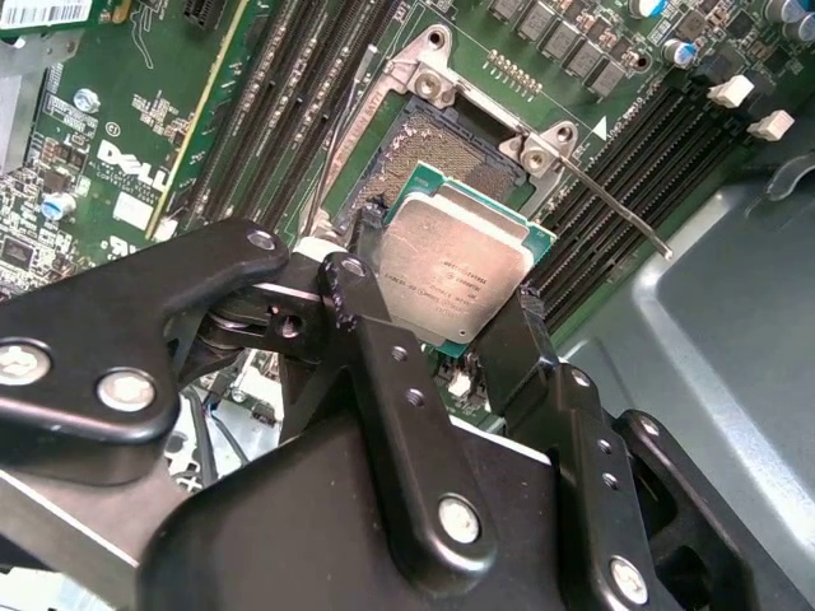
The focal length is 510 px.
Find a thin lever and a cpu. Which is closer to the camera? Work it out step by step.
Thin lever: at (623, 209), depth ≈ 18.9 cm
Cpu: at (457, 262), depth ≈ 14.6 cm
Compare the depths: 14.6 < 18.9
Closer: cpu
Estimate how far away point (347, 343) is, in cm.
9.4
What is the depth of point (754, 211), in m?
0.179
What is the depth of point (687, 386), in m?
0.165
